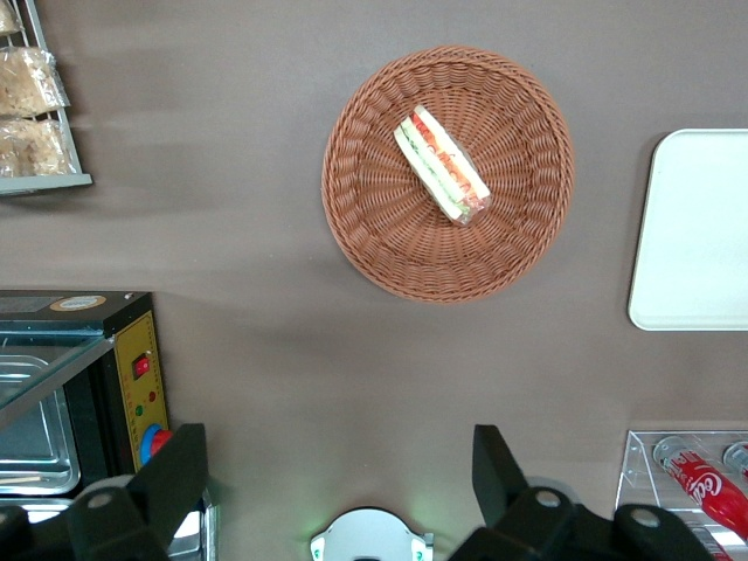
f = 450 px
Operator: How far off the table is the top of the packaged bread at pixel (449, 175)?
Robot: 12.9 cm
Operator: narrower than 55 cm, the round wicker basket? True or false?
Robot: true
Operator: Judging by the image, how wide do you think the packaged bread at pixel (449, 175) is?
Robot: 5.2 cm
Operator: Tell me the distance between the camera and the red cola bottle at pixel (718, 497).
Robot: 58.7 cm
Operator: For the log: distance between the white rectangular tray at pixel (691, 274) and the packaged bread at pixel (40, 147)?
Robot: 84.7 cm
